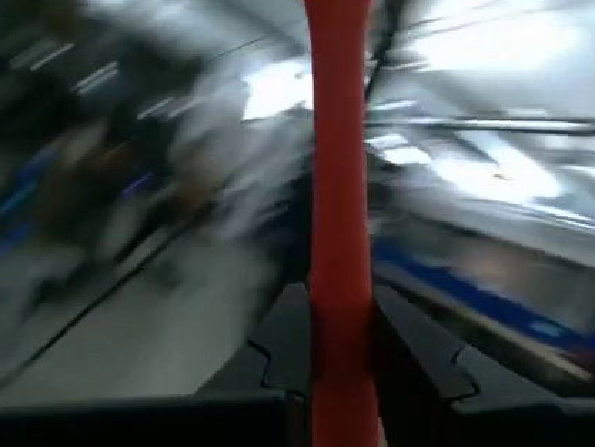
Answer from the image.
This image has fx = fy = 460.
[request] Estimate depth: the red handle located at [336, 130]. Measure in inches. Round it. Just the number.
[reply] 4
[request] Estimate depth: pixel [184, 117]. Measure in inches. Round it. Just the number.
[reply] 121
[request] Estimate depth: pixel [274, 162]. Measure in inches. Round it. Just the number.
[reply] 132
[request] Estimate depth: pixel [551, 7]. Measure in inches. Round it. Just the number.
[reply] 101
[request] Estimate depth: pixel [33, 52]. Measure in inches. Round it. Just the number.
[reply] 106
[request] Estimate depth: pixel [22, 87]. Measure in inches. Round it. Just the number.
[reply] 103
